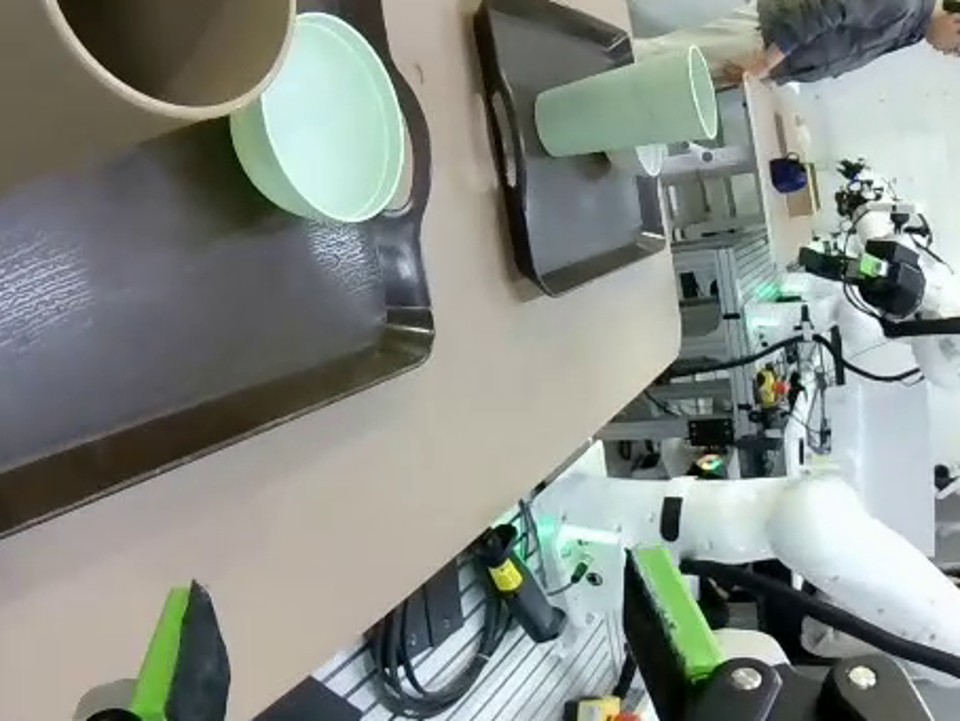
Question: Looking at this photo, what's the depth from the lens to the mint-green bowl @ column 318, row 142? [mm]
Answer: ~425 millimetres

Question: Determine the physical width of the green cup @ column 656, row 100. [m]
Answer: ~0.073 metres

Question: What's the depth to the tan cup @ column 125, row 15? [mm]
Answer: ~235 millimetres

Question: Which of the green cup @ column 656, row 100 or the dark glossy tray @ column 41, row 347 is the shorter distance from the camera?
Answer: the dark glossy tray

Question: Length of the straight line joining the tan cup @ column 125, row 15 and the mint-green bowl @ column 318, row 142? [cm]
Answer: ~19.3 centimetres

